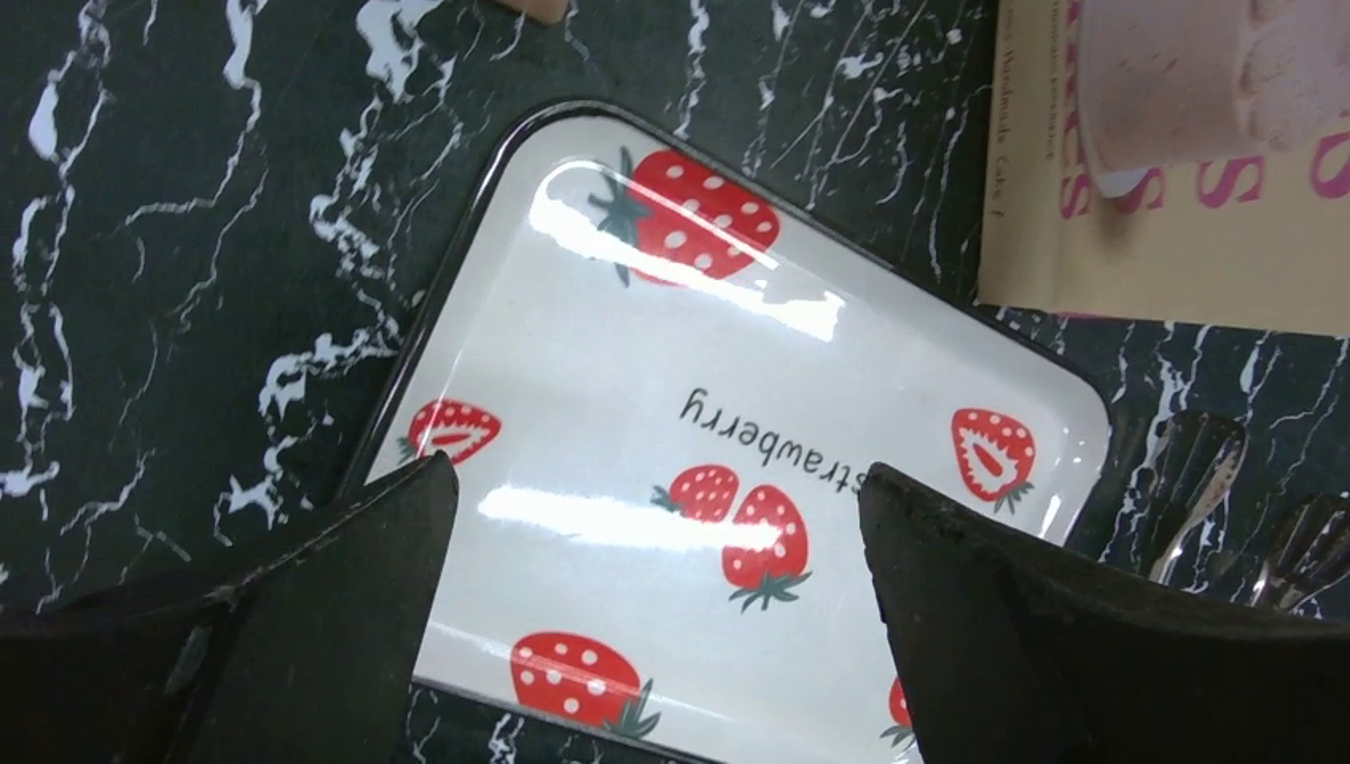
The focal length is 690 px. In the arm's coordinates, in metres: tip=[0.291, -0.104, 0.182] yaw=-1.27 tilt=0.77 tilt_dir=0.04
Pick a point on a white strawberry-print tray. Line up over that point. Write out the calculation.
White strawberry-print tray: at (672, 366)
Going straight down, the gripper lands at: (572, 380)
Offset right in the image ≈ 0.047 m
Offset up in the image ≈ 0.005 m
Image right, in the arm's axes = (cos(yaw), sin(yaw)) = (cos(-1.27), sin(-1.27)) = (0.296, -0.955)
Image up, in the arm's axes = (-sin(yaw), cos(yaw)) = (0.955, 0.296)
Move = offset right * image right + offset up * image up = 0.047 * (0.296, -0.955) + 0.005 * (0.955, 0.296) = (0.019, -0.043) m
Goal = tip + move = (0.291, -0.104) + (0.019, -0.043) = (0.310, -0.147) m
Length of the move = sqrt(0.019^2 + (-0.043)^2) = 0.047 m
Already lined up (within 0.02 m)? 0.047 >= 0.02, so no
